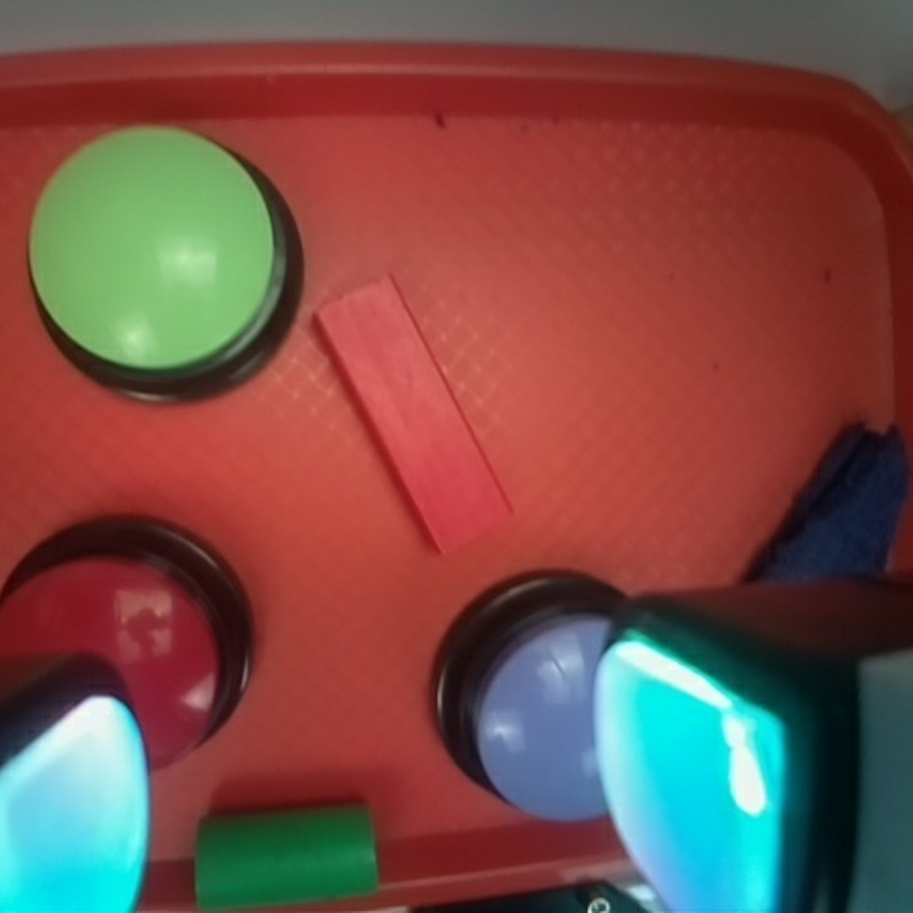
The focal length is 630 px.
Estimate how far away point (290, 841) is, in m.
0.204
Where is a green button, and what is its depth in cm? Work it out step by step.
Location: (156, 250)
Endpoints: (36, 287), (269, 209)
Size in pixels = sqrt((269 - 36)^2 + (287 - 209)^2) = 246 px
True size ≈ 6.9 cm
Distance from the camera = focal length * true size / size in pixels = 630 * 6.9 / 246 = 17.7 cm
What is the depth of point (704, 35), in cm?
19.7
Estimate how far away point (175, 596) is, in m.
0.183
